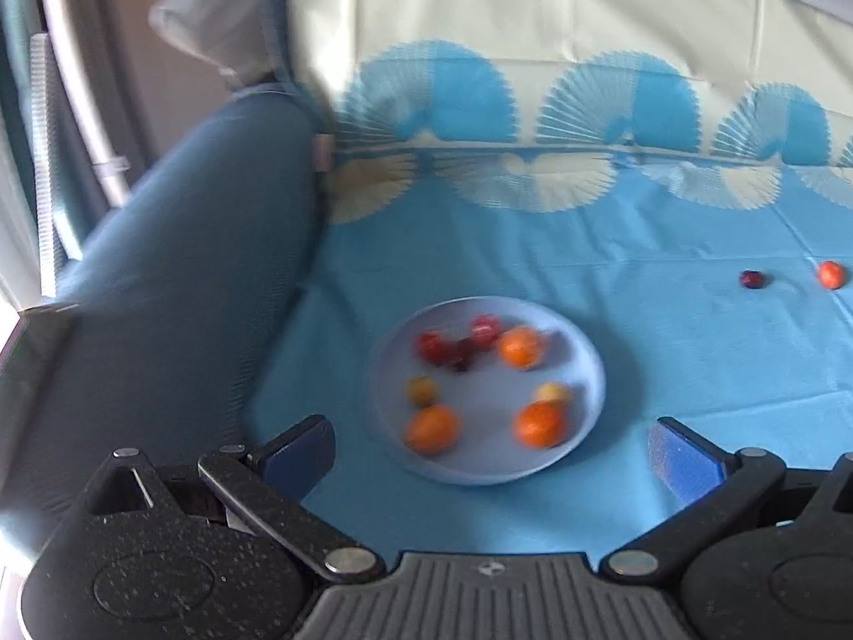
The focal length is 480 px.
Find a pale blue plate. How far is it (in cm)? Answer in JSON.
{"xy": [488, 393], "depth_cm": 41.7}
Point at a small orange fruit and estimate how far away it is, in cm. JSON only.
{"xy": [434, 428], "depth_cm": 36.3}
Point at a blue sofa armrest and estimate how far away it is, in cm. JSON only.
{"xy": [182, 288], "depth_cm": 32.9}
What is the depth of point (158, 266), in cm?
32.1
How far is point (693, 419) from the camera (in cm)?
39.5
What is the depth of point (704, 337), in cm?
46.7
